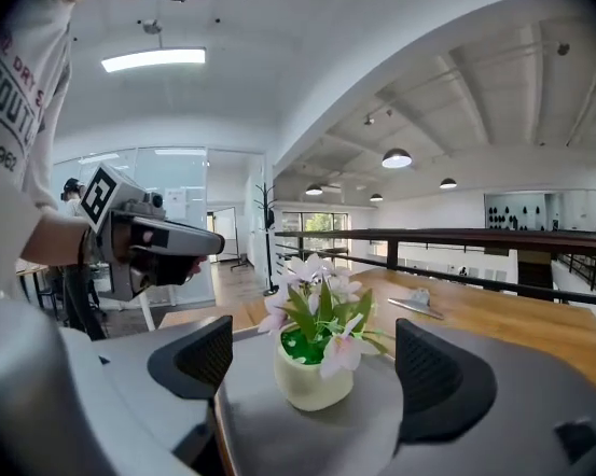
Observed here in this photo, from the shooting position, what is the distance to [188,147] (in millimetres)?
2125

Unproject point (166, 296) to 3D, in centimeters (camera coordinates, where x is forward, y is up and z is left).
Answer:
(204.3, -86.8, 201.0)

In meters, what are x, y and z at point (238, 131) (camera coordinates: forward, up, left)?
(2.434, 1.792, 1.020)

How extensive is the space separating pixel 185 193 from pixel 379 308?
9.117ft

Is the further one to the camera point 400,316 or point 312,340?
point 400,316

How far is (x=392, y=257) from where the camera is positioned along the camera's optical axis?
0.920 m

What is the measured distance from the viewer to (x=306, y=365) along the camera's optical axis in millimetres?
161

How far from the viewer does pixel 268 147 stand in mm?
2656

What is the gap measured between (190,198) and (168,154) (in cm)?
80.2

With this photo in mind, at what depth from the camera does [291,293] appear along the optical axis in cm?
22.7

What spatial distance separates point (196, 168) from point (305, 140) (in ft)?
5.613

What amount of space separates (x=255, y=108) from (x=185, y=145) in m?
1.405

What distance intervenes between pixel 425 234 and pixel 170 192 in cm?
298.5

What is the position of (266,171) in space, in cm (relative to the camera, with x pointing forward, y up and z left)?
(264.8, 112.0, 53.5)

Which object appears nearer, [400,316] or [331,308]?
[331,308]

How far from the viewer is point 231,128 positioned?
93.59 inches

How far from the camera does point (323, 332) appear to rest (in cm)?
19.8

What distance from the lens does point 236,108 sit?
7.803ft

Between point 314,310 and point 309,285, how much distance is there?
3.8 cm

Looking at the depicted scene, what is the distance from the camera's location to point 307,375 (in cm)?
15.7
